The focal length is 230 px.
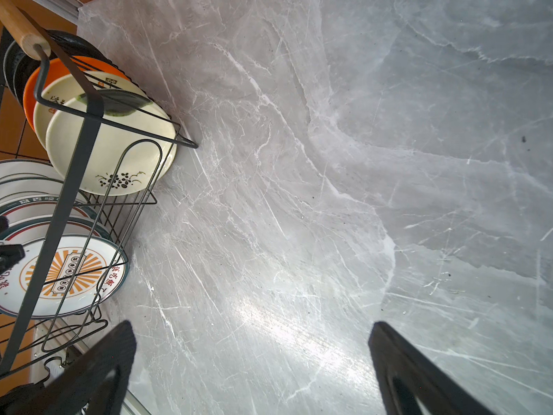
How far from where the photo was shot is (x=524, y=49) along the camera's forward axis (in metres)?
0.200

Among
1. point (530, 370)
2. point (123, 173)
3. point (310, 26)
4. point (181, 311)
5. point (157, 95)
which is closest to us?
point (530, 370)

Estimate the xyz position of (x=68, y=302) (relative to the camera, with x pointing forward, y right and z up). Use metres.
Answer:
(0.380, -0.366, -0.157)

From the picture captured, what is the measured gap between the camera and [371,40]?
9.61 inches

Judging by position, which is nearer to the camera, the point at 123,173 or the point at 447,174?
the point at 447,174

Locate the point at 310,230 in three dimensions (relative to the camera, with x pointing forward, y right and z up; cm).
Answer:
(27.1, 3.7, -2.4)

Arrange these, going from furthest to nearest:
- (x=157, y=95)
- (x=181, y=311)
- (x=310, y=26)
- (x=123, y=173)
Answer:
(x=157, y=95)
(x=181, y=311)
(x=123, y=173)
(x=310, y=26)

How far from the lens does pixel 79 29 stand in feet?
1.654

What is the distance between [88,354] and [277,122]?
268mm

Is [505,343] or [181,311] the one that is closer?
[505,343]

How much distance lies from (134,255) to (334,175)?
1.229 feet

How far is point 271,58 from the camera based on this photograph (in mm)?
291

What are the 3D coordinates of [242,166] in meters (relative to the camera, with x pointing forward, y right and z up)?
(0.310, -0.048, 0.052)

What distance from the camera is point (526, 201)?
0.657 ft

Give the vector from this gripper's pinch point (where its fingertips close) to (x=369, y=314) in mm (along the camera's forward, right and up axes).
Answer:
(152, 102, -53)

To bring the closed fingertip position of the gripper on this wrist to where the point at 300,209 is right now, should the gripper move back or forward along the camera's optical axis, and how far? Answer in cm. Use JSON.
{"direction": "forward", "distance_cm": 18.1}

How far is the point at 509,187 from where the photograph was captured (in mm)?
204

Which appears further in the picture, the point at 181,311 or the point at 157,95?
the point at 157,95

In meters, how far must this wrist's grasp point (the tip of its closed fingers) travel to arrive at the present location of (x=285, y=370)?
0.233

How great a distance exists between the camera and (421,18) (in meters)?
0.226

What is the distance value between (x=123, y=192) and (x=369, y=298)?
0.369 metres

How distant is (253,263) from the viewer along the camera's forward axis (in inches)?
11.91

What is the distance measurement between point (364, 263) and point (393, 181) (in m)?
0.082

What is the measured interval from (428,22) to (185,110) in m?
0.314

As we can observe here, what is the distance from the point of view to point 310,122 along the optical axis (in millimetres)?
271

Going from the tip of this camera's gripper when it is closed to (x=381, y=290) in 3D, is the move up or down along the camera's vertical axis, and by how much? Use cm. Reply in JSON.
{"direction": "down", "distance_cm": 2.8}

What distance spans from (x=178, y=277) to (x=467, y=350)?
349 mm
